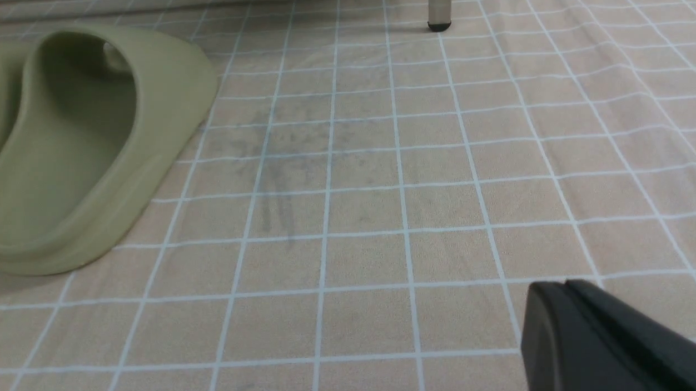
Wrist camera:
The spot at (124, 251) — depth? about 30.9 cm
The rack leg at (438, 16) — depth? about 46.7 cm
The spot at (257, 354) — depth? about 25.1 cm
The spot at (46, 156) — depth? about 33.4 cm
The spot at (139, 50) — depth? about 35.0 cm
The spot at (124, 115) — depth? about 38.5 cm
